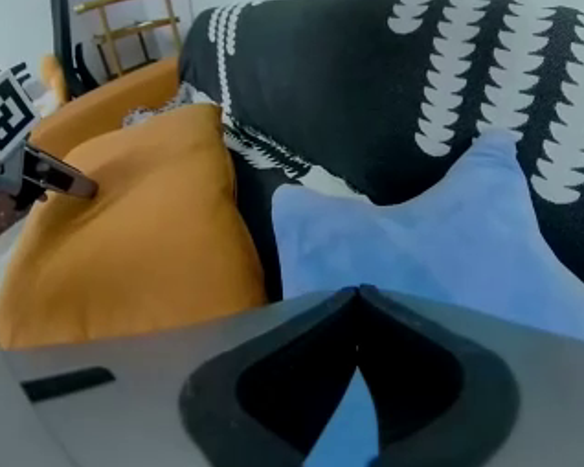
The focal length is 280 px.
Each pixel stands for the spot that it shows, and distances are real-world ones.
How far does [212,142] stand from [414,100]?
0.324m

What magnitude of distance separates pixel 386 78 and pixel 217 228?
0.256m

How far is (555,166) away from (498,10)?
15.4cm

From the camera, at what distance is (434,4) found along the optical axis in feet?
0.626

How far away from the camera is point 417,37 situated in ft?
0.705

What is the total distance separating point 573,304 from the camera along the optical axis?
0.389ft

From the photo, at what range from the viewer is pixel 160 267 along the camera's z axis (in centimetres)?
30.2

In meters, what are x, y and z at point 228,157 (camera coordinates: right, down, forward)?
(-0.102, -0.115, 0.433)

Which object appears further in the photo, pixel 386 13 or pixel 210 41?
pixel 210 41

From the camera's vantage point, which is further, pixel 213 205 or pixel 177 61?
pixel 177 61

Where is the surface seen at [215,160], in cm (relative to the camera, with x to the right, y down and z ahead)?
(-11.4, -10.1, 40.4)

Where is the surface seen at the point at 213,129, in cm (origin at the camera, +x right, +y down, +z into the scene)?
(-14.4, -17.6, 47.7)

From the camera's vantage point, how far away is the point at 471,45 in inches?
6.96

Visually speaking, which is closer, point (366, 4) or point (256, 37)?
point (366, 4)

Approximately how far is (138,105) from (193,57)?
0.703 ft

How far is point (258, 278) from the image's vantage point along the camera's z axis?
30.3cm

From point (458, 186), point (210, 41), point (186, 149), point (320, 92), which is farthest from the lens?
point (210, 41)

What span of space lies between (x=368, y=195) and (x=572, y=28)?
32.3cm

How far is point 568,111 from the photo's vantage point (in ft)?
0.446

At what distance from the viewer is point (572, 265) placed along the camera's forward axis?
0.186 meters

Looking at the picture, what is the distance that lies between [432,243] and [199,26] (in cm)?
83.6

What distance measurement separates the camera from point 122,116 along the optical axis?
0.737 metres

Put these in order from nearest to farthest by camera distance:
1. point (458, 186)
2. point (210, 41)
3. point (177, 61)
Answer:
point (458, 186), point (210, 41), point (177, 61)
